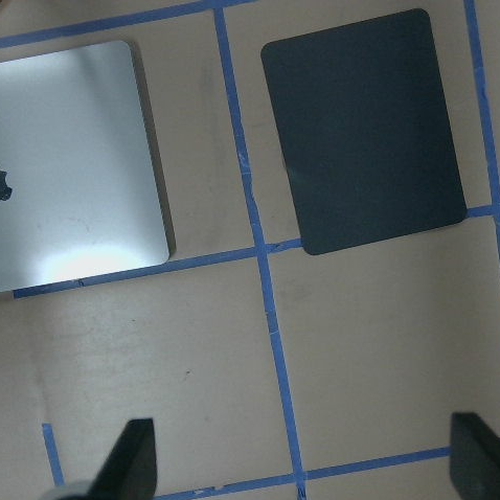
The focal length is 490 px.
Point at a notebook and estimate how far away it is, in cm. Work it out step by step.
Pixel: (30, 167)
Opposite edges: (9, 61), (51, 282)
Size in pixels = √((51 - 9)² + (282 - 61)²) = 225 px
True size ≈ 21.5 cm
Distance = focal length × true size / size in pixels = 490 × 21.5 / 225 = 46.8 cm
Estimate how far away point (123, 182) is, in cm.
47.1
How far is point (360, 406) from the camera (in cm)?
50.0
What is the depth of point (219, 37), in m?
0.463
